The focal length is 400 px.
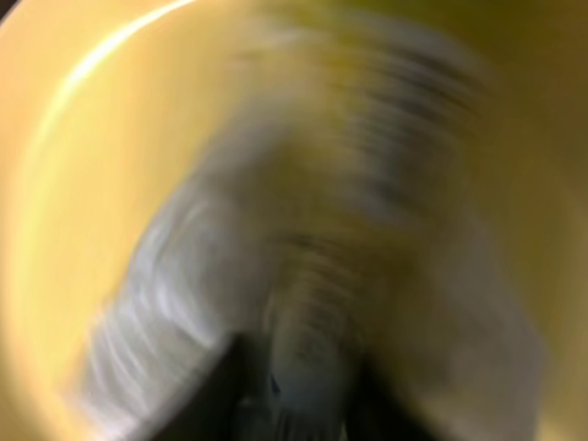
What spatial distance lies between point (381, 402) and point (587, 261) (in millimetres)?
75

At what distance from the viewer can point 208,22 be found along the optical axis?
109mm

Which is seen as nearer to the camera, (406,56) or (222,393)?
(222,393)

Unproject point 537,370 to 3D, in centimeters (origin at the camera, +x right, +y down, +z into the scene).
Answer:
(6.6, 4.1, 10.9)

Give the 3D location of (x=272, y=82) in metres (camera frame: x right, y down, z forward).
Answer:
(-0.006, -0.038, 0.110)

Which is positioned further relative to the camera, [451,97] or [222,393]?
[451,97]

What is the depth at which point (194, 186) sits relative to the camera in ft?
0.375

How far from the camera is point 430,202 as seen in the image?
109mm

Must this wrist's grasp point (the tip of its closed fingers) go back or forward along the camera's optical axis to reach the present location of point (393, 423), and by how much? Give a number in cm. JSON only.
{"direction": "back", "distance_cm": 3.4}

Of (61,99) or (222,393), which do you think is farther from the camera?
(61,99)

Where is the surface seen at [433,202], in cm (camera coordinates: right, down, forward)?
(3.8, -0.5, 10.9)

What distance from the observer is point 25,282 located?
0.120m

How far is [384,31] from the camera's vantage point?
0.342ft

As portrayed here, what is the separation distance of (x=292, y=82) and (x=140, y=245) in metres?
0.066

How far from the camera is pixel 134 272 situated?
4.69 inches

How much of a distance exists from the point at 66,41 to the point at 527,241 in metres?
0.138

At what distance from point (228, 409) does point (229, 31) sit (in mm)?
95

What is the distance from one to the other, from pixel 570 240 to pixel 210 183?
98mm

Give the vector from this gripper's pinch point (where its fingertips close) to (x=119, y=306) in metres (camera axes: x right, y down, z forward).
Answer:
(-0.051, -0.008, 0.025)

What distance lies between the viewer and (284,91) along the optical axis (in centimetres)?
11.0

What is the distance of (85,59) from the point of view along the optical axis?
0.367 feet

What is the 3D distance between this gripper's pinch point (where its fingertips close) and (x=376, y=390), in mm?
32

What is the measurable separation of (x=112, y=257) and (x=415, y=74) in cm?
10.3

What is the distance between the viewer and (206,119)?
11.4 centimetres

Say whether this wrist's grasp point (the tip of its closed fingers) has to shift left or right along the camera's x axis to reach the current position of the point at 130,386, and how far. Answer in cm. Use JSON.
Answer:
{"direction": "left", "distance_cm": 4.6}
